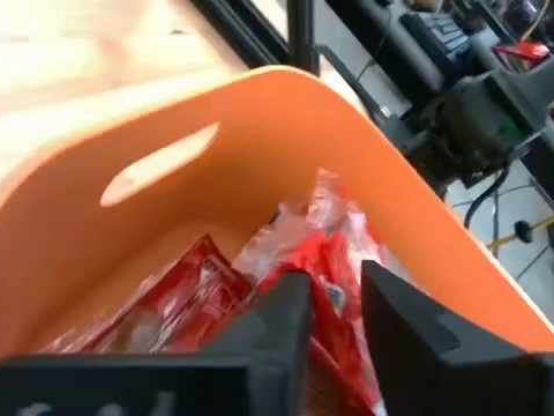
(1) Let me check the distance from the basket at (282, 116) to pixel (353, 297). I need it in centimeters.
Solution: About 10.8 centimeters, straight-line.
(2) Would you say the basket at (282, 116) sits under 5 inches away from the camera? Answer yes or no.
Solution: no
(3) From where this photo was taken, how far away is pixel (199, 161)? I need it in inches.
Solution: Pixel (199, 161) sits about 6.8 inches away.
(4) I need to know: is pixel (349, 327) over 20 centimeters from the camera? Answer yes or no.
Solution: no
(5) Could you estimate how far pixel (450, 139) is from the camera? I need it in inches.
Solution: The depth is 13.6 inches.
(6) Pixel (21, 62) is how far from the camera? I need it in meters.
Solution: 0.232 meters or so.
